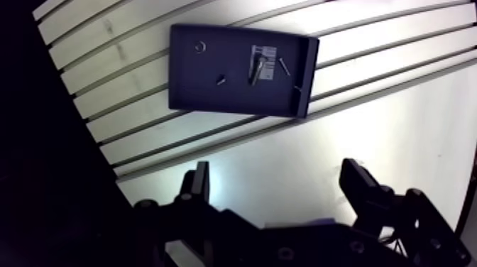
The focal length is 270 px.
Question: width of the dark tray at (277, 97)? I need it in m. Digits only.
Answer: 0.127

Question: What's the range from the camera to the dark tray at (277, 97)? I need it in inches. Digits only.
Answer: 16.4

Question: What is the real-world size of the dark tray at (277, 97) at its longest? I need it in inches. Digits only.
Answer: 8.2

